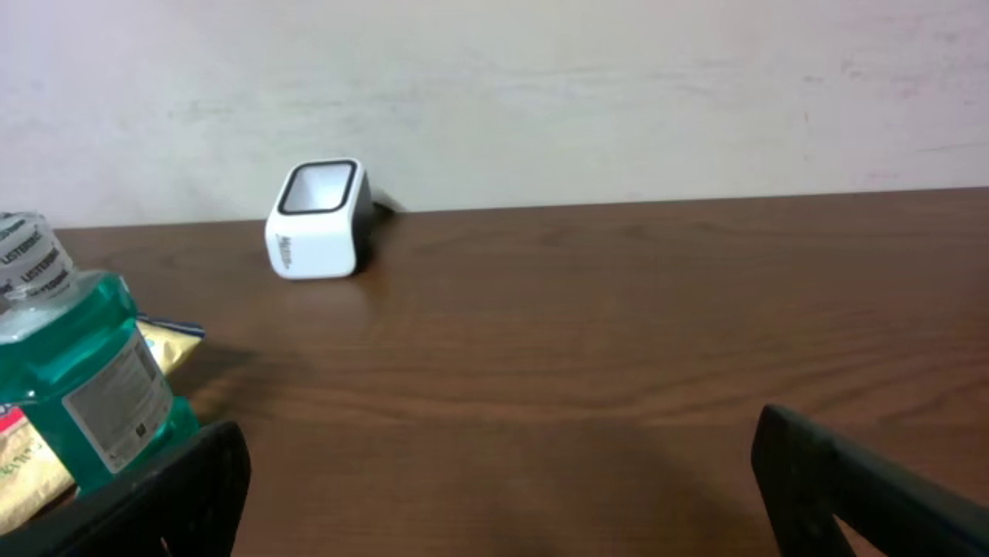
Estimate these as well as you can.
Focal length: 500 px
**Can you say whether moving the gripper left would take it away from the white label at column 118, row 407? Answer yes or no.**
No.

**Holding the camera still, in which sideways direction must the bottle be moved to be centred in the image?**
Right.

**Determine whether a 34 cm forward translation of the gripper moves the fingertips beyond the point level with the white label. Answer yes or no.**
Yes.

